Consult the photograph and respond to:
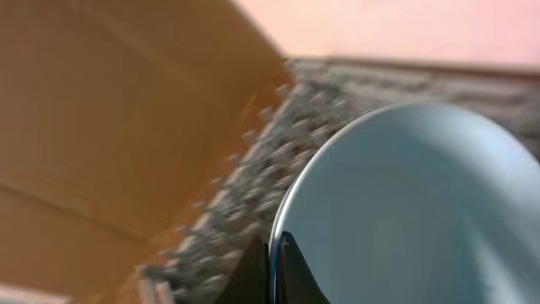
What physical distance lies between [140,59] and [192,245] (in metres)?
0.413

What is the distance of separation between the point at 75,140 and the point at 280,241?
2.251ft

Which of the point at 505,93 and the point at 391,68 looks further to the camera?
the point at 391,68

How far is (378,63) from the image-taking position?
0.560 meters

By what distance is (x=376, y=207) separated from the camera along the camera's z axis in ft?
0.446

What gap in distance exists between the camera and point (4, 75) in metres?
0.544

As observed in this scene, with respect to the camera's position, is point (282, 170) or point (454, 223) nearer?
point (454, 223)

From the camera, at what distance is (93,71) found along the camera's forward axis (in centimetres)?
61.1

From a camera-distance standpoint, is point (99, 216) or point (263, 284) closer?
point (263, 284)

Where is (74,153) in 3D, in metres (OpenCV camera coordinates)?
(-0.418, 0.003, 0.636)

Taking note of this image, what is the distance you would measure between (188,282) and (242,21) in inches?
23.40

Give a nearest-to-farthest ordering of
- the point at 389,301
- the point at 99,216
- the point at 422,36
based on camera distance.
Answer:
1. the point at 389,301
2. the point at 422,36
3. the point at 99,216

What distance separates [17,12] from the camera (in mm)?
530

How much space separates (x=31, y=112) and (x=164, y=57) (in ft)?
0.922

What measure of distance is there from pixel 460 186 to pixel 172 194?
0.725 meters

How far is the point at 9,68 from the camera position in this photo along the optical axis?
1.787ft

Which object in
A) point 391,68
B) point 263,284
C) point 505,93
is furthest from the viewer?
point 391,68

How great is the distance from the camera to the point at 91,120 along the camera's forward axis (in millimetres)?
634

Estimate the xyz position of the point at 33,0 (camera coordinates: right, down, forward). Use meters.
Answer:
(-0.429, -0.275, 0.536)

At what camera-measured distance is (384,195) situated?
0.136 metres

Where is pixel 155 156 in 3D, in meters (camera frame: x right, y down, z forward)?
(-0.277, 0.010, 0.722)

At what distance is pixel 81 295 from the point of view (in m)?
0.733

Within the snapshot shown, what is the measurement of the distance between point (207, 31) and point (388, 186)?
2.190ft
